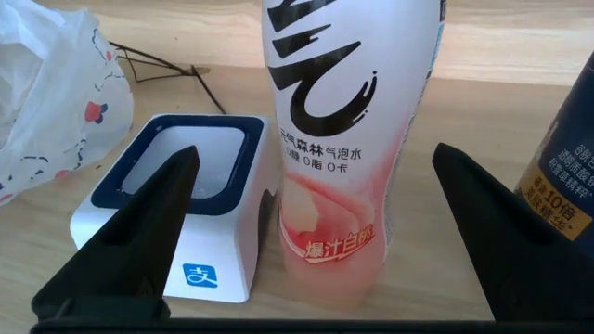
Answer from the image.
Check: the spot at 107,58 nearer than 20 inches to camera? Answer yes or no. Yes
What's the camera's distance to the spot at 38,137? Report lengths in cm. 23.4 centimetres
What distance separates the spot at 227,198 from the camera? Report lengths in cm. 15.6 centimetres
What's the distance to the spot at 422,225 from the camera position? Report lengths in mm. 229 millimetres
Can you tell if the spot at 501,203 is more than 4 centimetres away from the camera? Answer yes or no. Yes
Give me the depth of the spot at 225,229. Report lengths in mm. 144 millimetres
